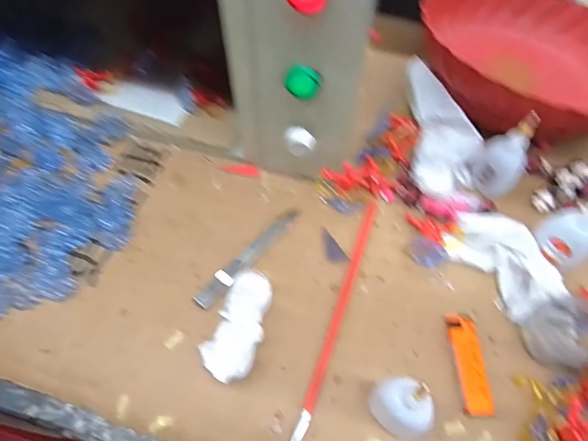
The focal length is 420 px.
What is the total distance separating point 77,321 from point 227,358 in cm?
15.4

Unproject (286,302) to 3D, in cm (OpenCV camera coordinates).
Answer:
(-0.7, 7.6, 39.6)

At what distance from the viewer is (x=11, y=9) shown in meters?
0.617

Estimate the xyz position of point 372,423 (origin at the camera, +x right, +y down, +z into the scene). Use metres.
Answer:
(0.063, 0.163, 0.342)

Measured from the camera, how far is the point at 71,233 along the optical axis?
0.421 m

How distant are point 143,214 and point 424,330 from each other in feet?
0.970

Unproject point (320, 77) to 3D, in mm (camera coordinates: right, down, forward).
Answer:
(22, -115, 342)

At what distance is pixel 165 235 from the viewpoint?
16.55 inches

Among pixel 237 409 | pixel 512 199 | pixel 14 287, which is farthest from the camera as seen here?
pixel 512 199

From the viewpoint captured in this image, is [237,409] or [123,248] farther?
[123,248]

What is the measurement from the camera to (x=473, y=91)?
42.1 centimetres

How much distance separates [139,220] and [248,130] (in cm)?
14.4

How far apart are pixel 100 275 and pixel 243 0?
0.279 meters

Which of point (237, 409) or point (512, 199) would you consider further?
point (512, 199)

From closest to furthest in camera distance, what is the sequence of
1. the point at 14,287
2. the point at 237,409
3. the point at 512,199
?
1. the point at 237,409
2. the point at 14,287
3. the point at 512,199

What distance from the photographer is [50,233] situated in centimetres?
42.2

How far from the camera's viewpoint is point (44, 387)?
367 millimetres

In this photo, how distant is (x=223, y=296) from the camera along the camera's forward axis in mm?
389

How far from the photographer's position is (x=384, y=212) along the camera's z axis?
443 millimetres

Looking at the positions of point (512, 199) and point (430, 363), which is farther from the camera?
point (512, 199)

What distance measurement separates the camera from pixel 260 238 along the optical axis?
425 mm

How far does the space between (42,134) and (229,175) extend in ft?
0.718

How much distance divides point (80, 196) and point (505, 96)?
0.431 m
